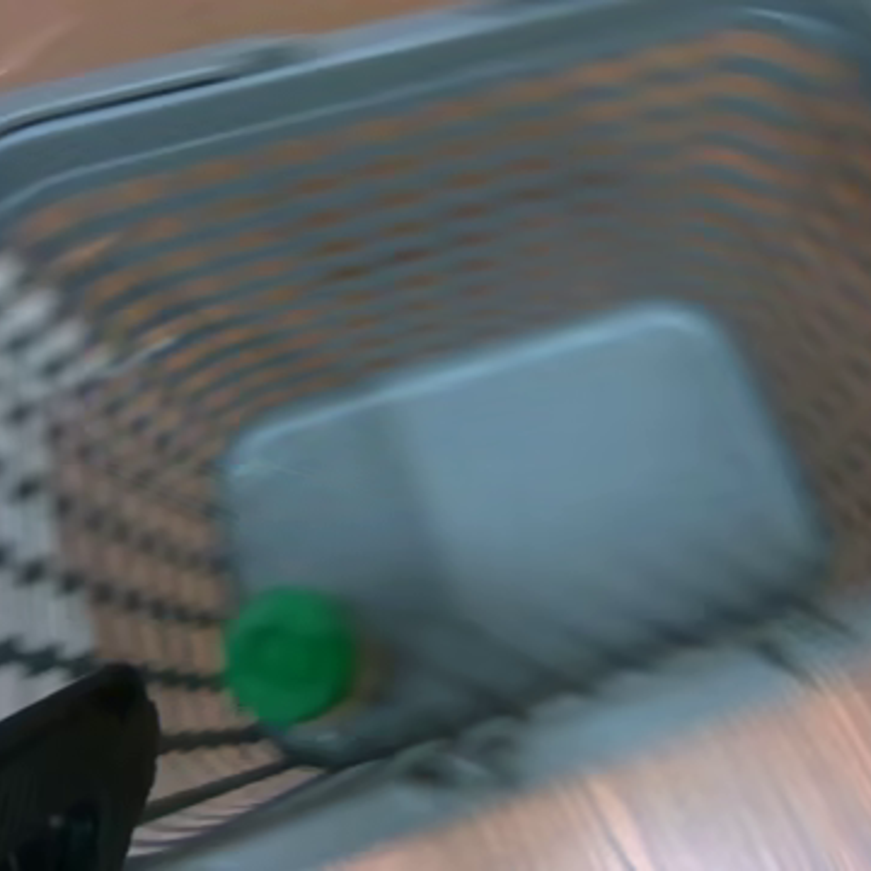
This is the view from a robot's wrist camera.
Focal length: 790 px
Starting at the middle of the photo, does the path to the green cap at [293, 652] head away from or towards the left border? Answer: towards
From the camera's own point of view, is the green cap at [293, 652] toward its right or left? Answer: left
